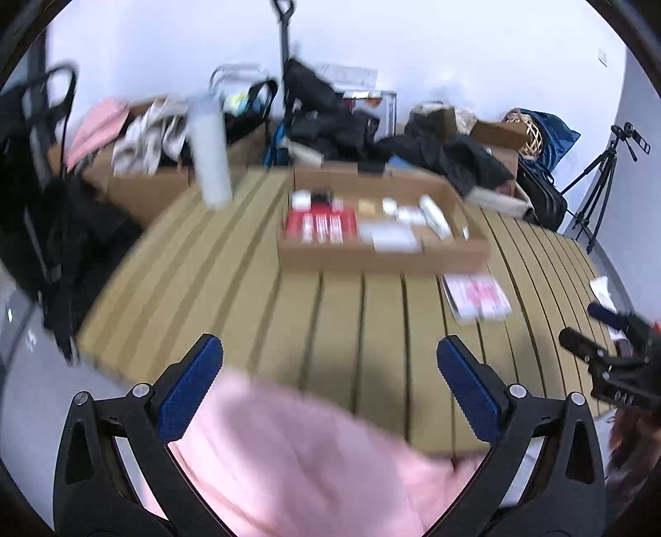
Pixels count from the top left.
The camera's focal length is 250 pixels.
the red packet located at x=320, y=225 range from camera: 38cm.
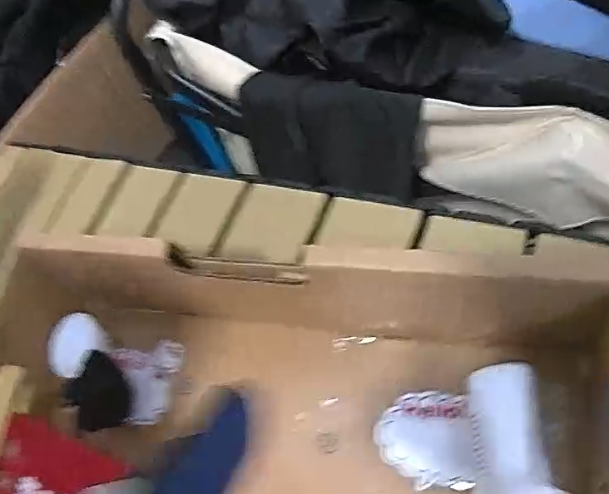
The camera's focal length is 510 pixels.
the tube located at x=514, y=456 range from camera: 17cm.
